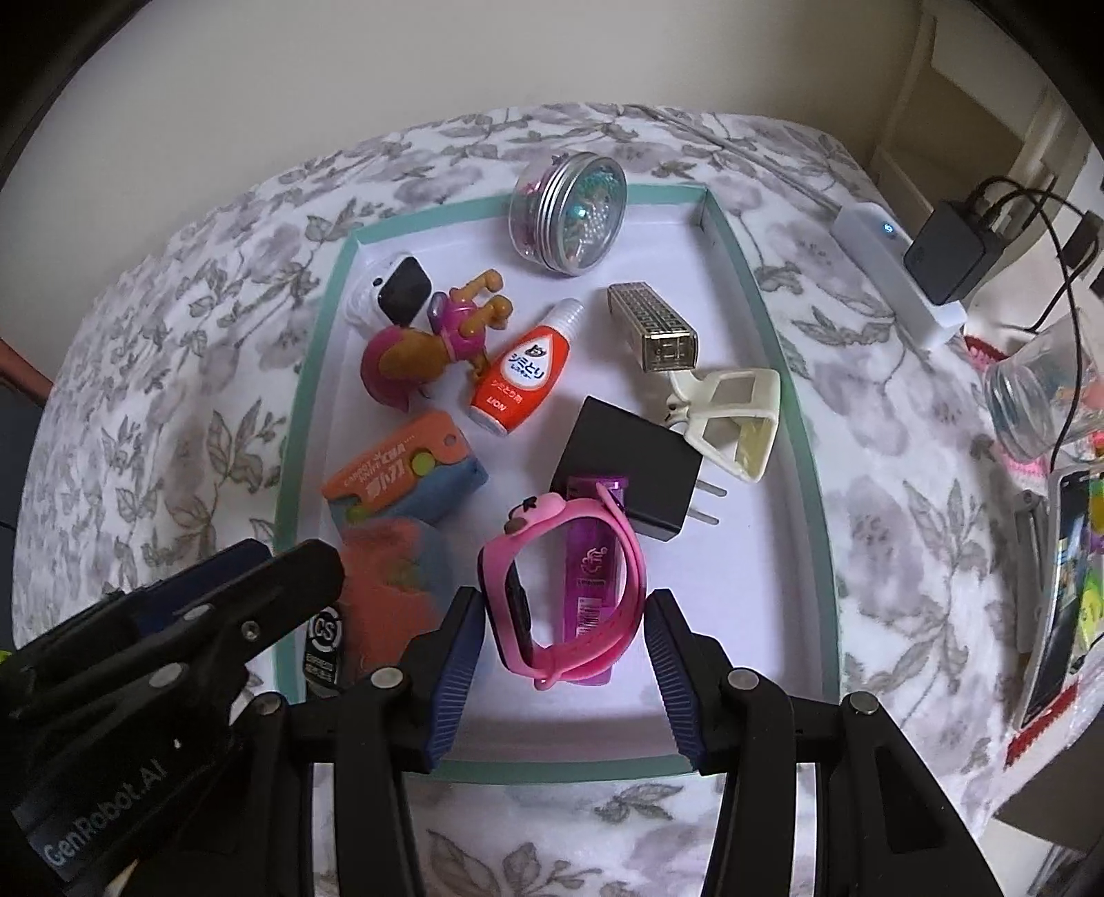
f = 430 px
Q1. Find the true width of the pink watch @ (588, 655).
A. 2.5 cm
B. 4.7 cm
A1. B

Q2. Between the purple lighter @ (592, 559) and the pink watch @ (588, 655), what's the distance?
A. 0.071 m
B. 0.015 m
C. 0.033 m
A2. C

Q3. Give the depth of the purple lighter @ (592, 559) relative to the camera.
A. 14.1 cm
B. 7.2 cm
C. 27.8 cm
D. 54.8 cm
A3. A

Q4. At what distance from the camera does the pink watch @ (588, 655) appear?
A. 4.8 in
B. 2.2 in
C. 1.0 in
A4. A

